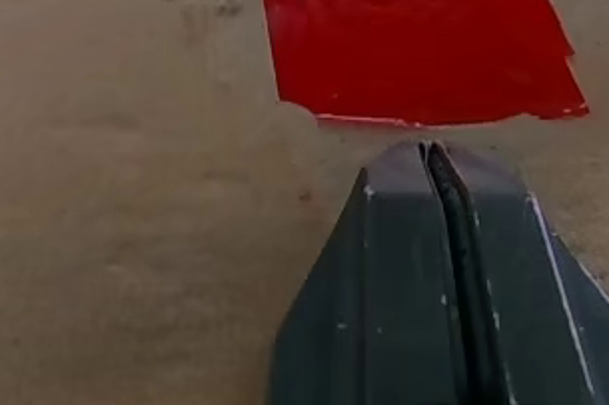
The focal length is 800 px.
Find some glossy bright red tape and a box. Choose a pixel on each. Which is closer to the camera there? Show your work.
Glossy bright red tape: pixel (408, 20), depth ~ 12.6 cm
Box: pixel (112, 210), depth ~ 10.2 cm
Compare the depths: 10.2 < 12.6
Closer to the camera: box
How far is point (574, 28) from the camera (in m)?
0.126
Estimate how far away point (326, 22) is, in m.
0.126
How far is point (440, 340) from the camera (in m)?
0.062
